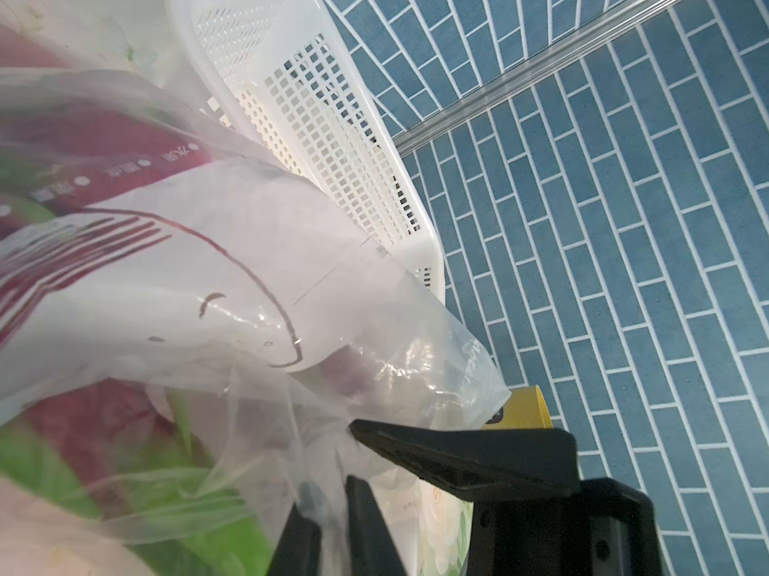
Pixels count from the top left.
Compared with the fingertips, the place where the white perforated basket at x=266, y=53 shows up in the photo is higher.
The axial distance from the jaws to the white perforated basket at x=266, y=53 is 37.7 centimetres.
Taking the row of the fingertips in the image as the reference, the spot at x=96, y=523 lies below it.
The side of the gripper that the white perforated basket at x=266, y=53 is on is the left.
